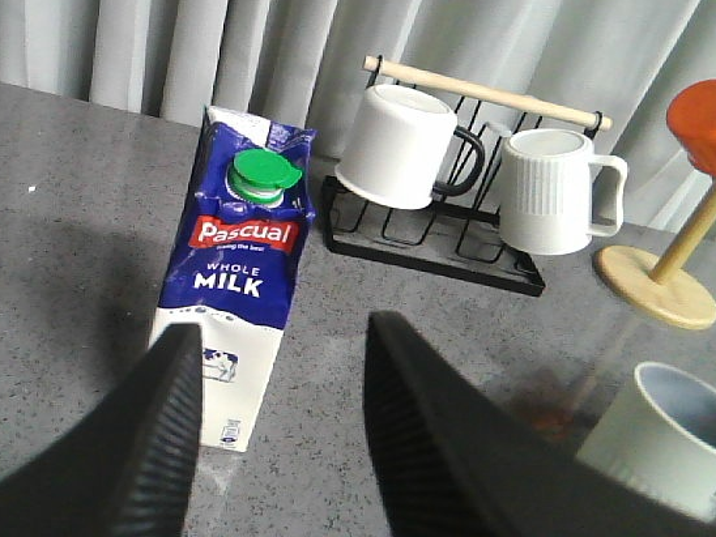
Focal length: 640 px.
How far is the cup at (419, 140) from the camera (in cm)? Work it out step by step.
Actual span ≈ 10.5 cm
Opposite edges: (394, 207), (435, 98)
Apparent span = √((435 - 394)² + (207 - 98)²) = 116 px
Depth = focal length × actual span / apparent span = 640 × 10.5 / 116 = 57.9 cm
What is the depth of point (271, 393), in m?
0.454
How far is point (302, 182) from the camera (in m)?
0.332
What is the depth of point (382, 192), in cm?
56.5
